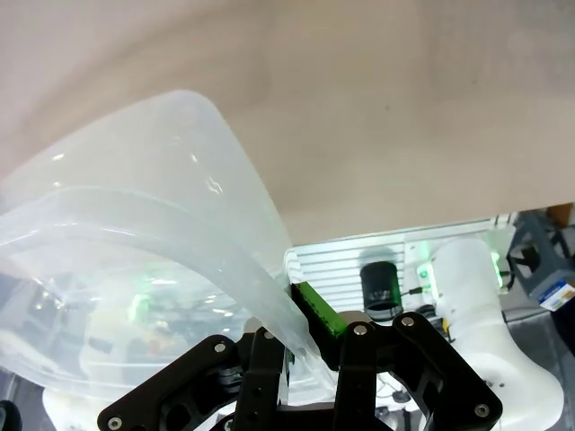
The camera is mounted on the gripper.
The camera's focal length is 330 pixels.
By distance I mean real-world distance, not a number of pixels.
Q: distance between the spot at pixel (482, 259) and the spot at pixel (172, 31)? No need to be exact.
61 cm
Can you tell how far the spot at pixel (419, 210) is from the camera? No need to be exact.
35 cm
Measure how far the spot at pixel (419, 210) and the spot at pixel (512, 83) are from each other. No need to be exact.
18 cm
